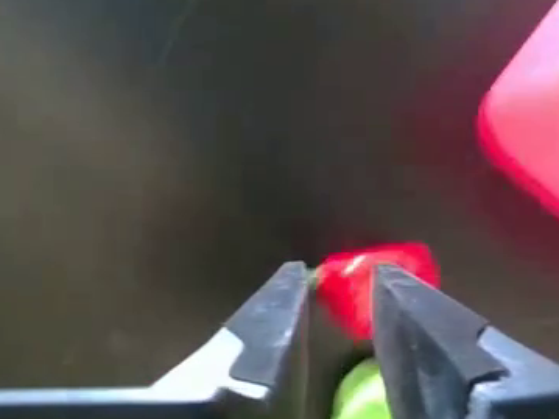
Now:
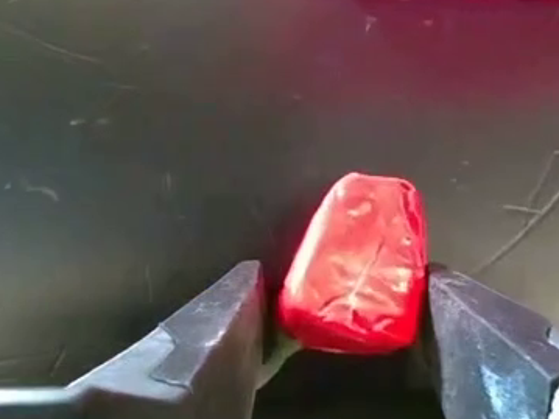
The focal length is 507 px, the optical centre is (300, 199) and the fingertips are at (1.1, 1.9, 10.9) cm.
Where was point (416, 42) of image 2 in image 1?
[503, 211]
